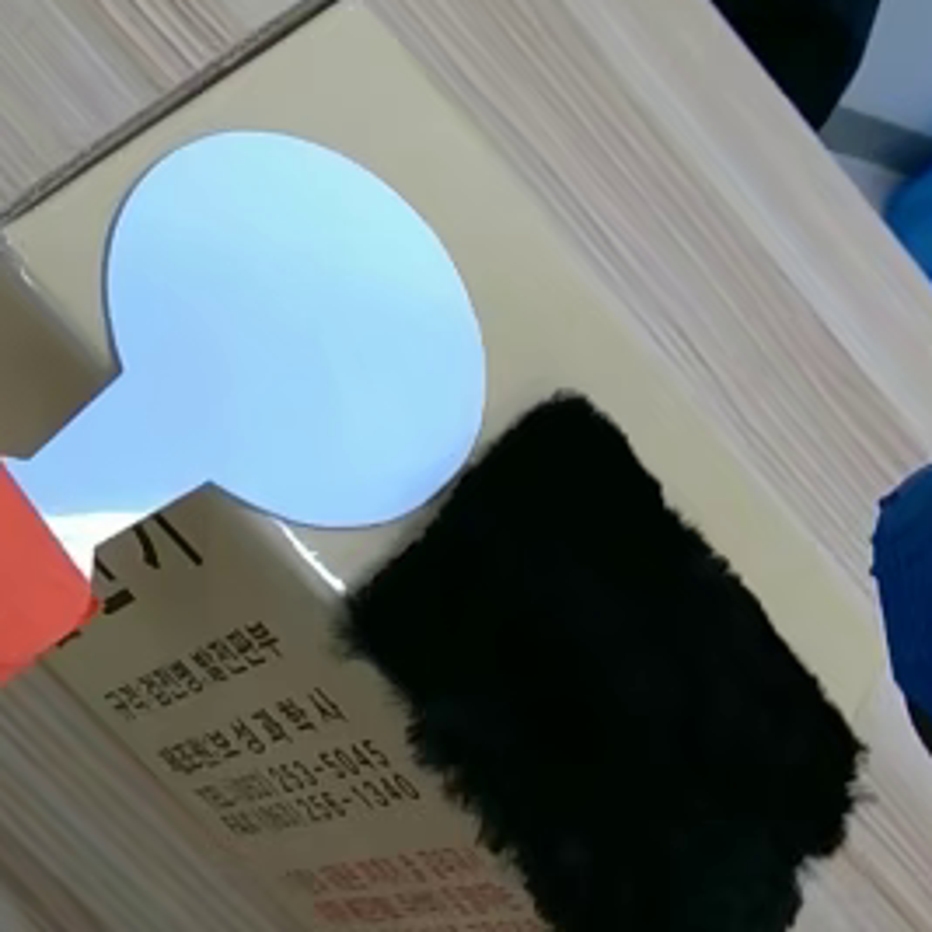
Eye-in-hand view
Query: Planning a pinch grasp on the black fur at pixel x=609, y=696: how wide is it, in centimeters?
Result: About 9.2 cm
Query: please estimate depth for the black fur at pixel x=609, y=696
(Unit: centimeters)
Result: About 22.2 cm
